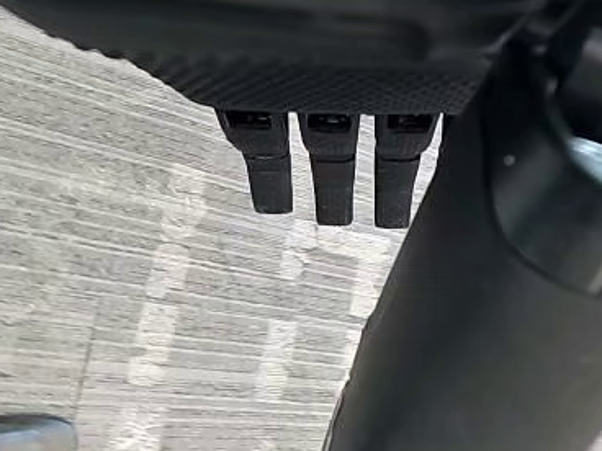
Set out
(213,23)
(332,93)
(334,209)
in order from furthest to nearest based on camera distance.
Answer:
(334,209)
(332,93)
(213,23)

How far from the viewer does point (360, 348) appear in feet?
0.239

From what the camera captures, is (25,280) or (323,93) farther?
(25,280)

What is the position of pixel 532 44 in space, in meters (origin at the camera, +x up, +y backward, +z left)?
(0.018, -0.047, -0.023)

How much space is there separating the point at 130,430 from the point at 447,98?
0.614 m

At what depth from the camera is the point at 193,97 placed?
8.7 centimetres

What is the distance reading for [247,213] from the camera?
67.0cm

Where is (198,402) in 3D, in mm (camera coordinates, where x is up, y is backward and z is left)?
(-222, -620, 126)

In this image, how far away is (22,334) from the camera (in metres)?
0.546

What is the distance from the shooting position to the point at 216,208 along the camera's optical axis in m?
0.652

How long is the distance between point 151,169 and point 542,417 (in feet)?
2.009

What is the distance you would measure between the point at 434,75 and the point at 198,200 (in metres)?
0.597

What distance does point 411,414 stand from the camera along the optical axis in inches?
2.42

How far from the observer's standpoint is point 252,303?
0.661 metres

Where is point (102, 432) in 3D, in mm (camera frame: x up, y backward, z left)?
(-235, -573, 222)

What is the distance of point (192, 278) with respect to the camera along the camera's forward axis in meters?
0.631

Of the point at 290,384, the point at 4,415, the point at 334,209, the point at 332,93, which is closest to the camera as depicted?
the point at 332,93

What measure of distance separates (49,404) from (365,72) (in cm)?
58.9

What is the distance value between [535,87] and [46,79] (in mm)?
640

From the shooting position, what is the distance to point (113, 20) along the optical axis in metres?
0.054

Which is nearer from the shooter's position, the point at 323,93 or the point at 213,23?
the point at 213,23

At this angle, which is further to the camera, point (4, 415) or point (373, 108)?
point (4, 415)

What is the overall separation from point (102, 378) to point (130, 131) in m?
0.288
